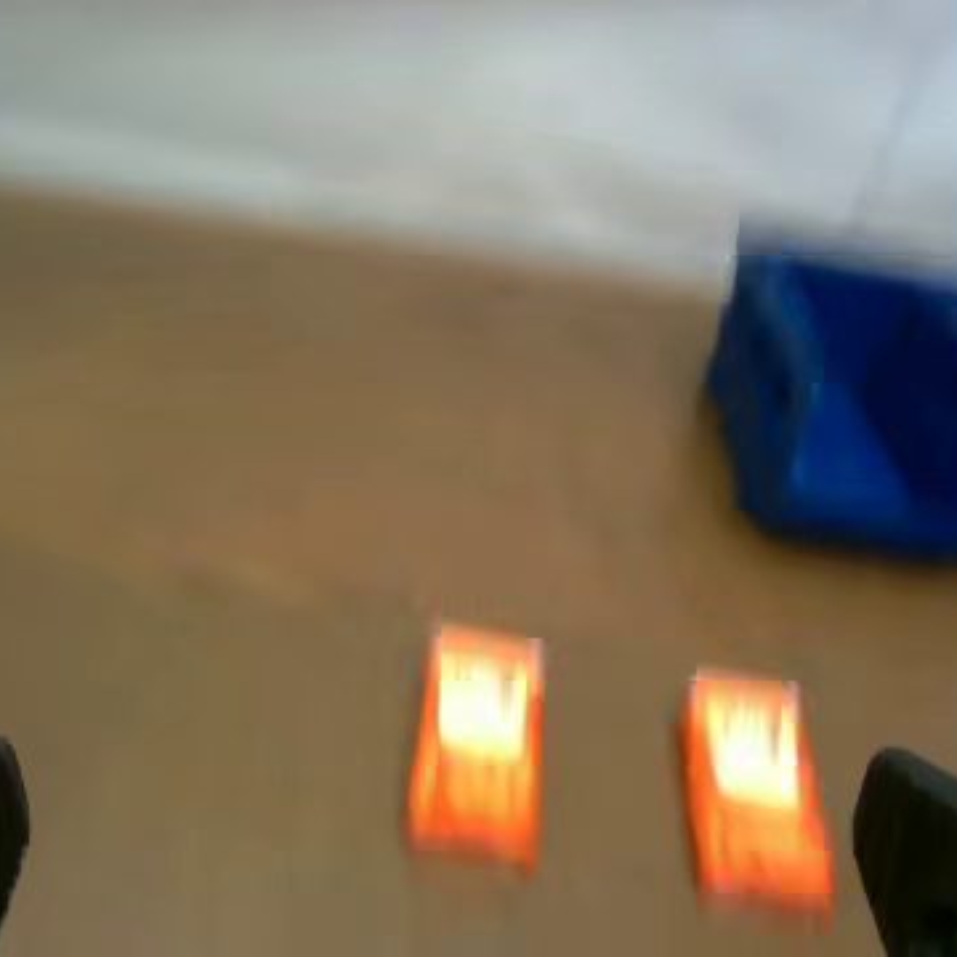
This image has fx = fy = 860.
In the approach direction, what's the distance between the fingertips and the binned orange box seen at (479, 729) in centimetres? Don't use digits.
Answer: thirteen centimetres
